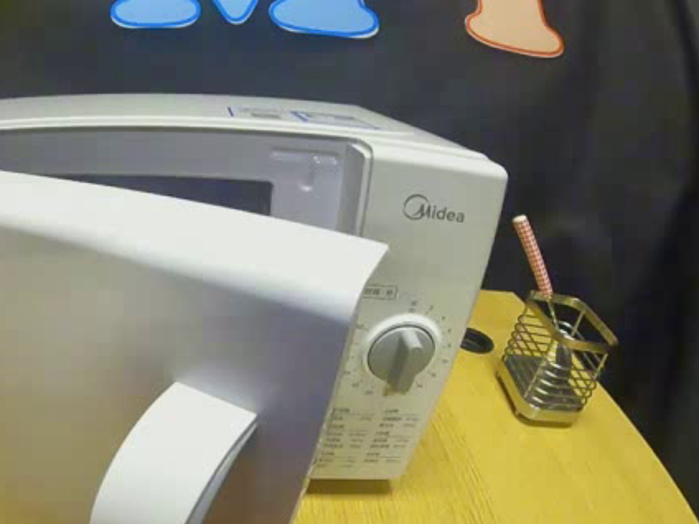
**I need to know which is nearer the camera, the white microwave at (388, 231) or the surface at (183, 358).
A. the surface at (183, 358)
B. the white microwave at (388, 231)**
A

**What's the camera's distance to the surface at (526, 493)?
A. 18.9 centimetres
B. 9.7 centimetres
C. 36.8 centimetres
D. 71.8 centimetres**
C

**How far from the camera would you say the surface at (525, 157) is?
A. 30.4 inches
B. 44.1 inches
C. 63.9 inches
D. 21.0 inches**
A

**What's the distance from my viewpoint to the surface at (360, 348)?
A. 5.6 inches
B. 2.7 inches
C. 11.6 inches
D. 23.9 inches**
C

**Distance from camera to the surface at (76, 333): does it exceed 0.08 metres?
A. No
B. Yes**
B

